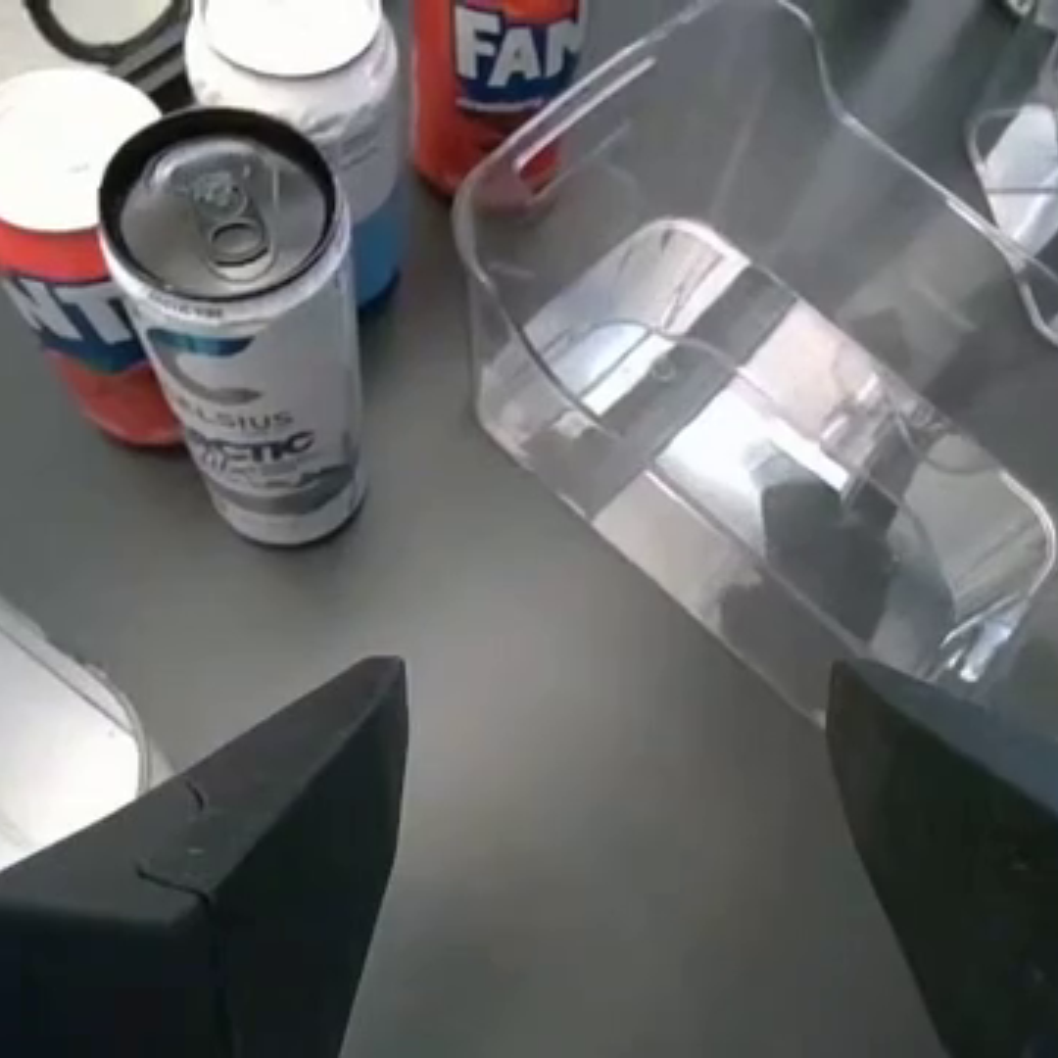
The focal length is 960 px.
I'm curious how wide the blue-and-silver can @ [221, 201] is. That'd be about 5.7 cm.
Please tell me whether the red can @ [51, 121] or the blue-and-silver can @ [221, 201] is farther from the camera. That would be the red can.
